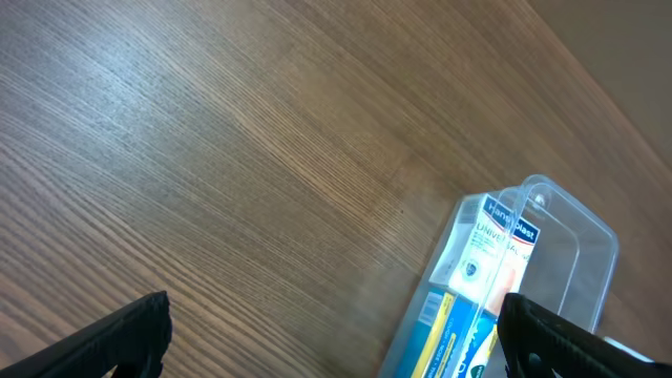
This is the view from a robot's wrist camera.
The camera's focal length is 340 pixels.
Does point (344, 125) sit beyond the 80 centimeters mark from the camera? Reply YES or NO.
NO

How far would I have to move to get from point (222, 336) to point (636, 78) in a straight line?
68.4 centimeters

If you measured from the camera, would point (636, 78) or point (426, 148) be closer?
point (426, 148)

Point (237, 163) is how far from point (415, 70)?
22.3 centimeters

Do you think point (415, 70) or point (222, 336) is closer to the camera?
point (222, 336)

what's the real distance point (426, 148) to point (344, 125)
10.0 centimeters

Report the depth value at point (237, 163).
30.9 centimeters

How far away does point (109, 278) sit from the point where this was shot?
26.8 centimeters

